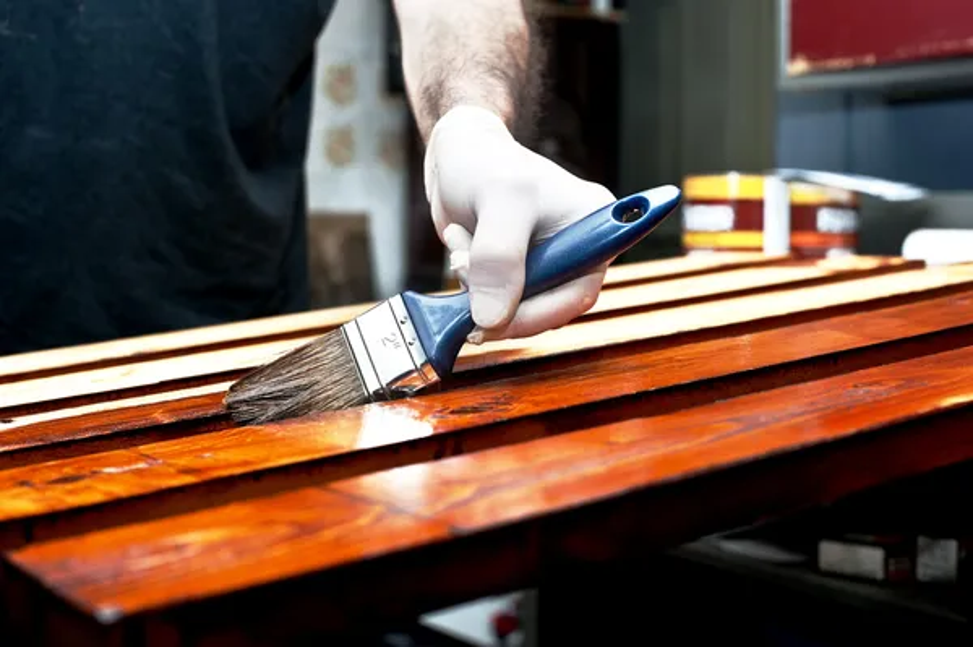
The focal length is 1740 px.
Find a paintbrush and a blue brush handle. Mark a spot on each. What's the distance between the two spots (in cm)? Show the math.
Paintbrush: pixel (428, 326), depth ≈ 75.3 cm
Blue brush handle: pixel (545, 268), depth ≈ 75.7 cm
Gap across the image ≈ 5.7 cm
Depth gap = 75.7 - 75.3 = 0.4 cm
Distance = √(gap across the image² + depth gap²) = √(5.7² + 0.4²) = 5.7 cm
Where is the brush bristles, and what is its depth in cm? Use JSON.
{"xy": [299, 383], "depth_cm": 75.5}
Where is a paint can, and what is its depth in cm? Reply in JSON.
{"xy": [767, 216], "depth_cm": 120.6}
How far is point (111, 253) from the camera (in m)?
1.124
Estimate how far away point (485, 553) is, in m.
0.563
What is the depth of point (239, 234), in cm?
117.0
